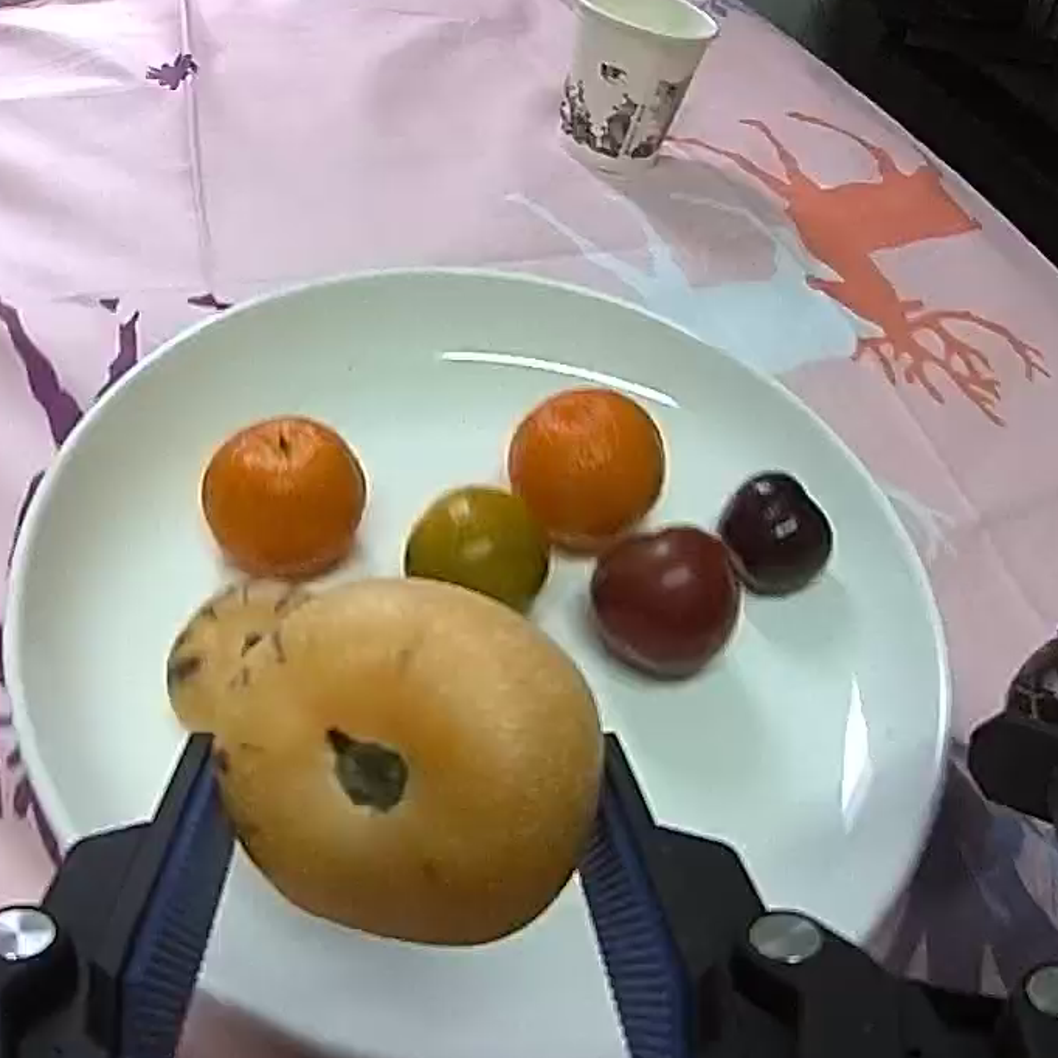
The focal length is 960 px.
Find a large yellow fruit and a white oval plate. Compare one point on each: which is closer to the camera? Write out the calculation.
Large yellow fruit: pixel (411, 748), depth ≈ 9.7 cm
White oval plate: pixel (799, 748), depth ≈ 24.5 cm
Depths: 9.7 < 24.5
Answer: large yellow fruit
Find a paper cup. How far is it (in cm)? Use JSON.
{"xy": [635, 41], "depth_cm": 38.5}
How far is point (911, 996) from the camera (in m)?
0.068
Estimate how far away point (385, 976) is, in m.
0.198
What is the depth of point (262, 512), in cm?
24.9
